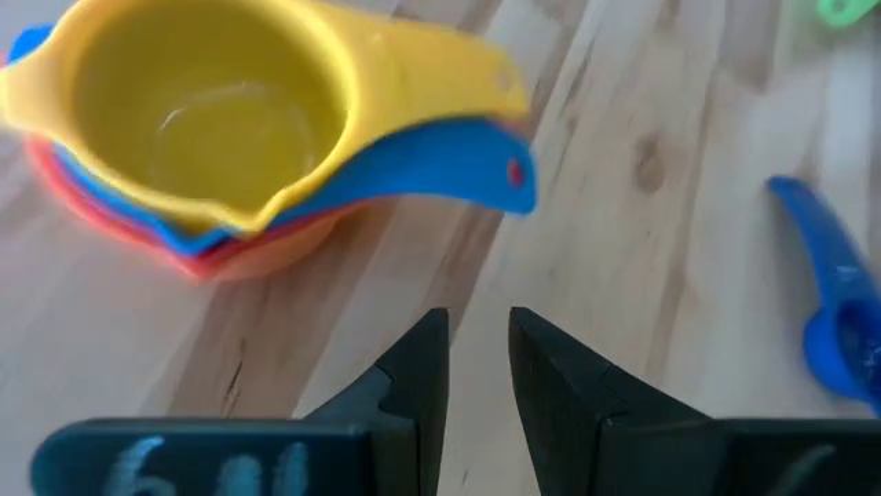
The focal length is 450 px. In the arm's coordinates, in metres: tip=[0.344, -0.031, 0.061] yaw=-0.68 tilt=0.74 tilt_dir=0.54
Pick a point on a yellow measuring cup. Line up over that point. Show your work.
Yellow measuring cup: pixel (212, 101)
Where the gripper would land: (416, 359)
Error right in the image ~ -0.078 m
Error up in the image ~ 0.074 m
Image right, in the arm's axes = (cos(yaw), sin(yaw)) = (cos(-0.68), sin(-0.68)) = (0.778, -0.629)
Image up, in the arm's axes = (-sin(yaw), cos(yaw)) = (0.629, 0.778)
Move = error right * image right + error up * image up = -0.078 * (0.778, -0.629) + 0.074 * (0.629, 0.778) = (-0.014, 0.107) m
New position = tip + move = (0.344, -0.031) + (-0.014, 0.107) = (0.330, 0.076) m
Distance to move = sqrt((-0.014)**2 + 0.107**2) = 0.108 m
Lined up already (within 0.02 m)? 0.108 >= 0.02, so no
